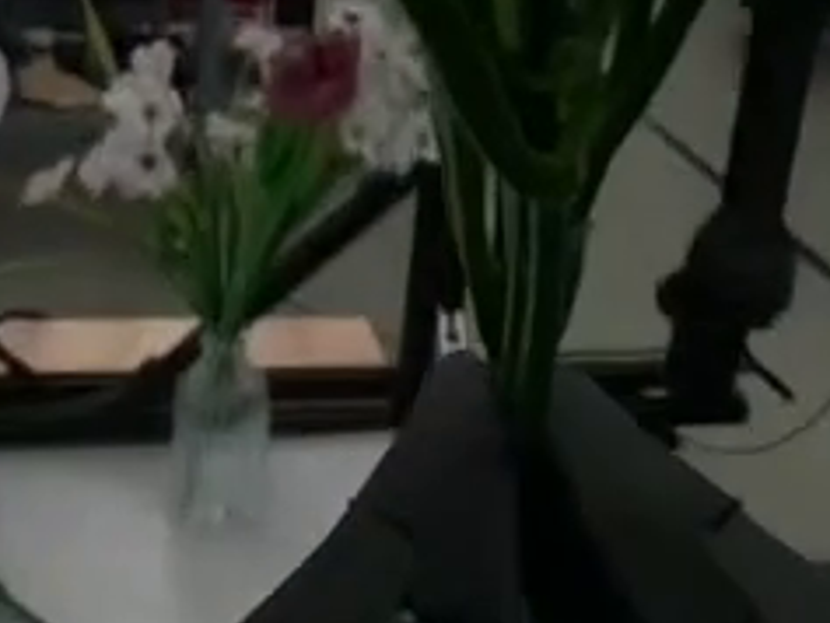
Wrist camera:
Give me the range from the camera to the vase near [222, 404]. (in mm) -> approximately 726 mm
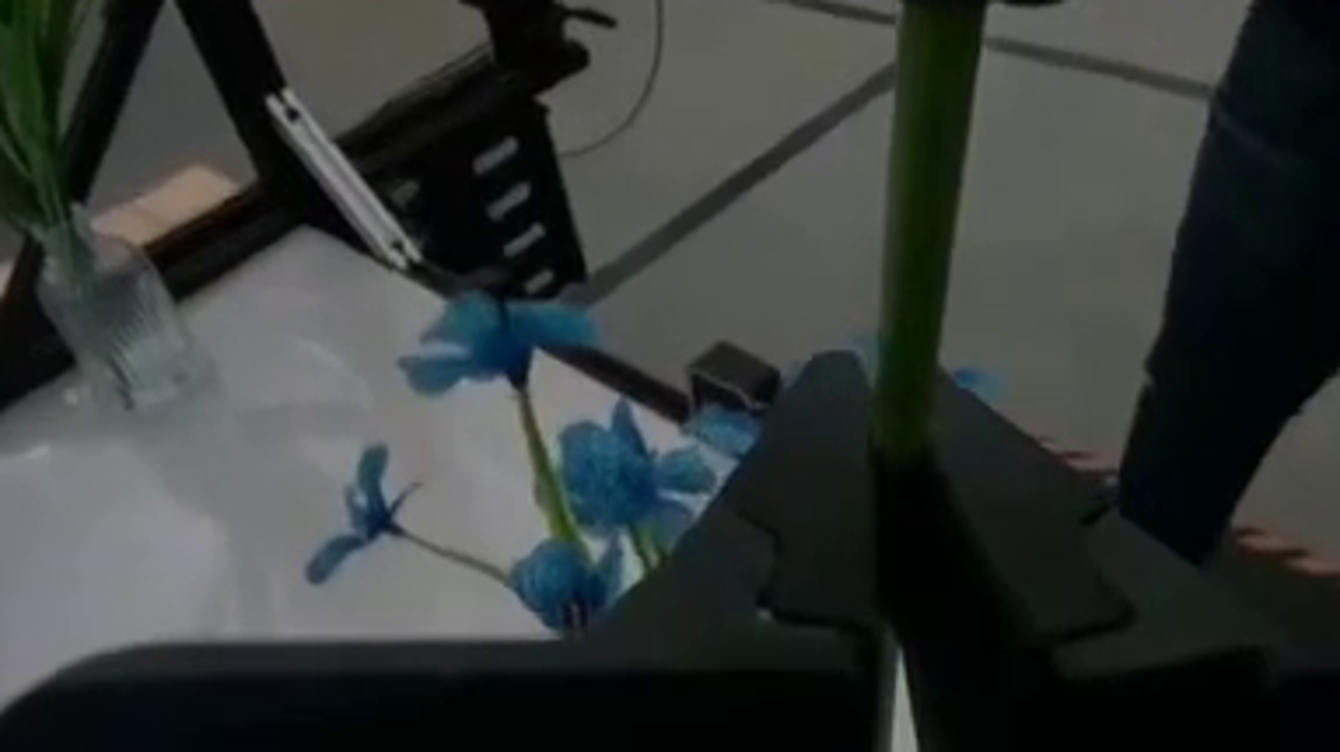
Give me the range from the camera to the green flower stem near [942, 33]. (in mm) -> approximately 73 mm
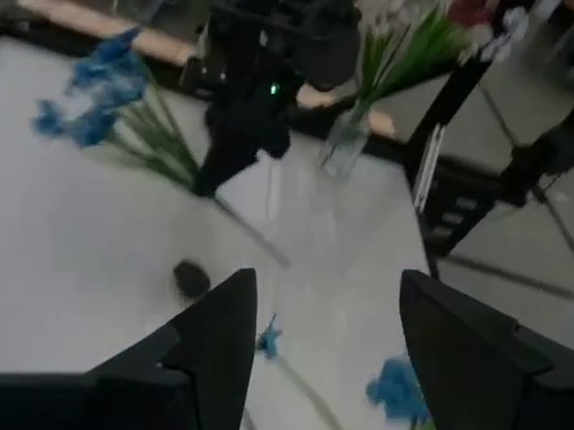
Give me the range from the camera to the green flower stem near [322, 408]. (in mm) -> approximately 440 mm
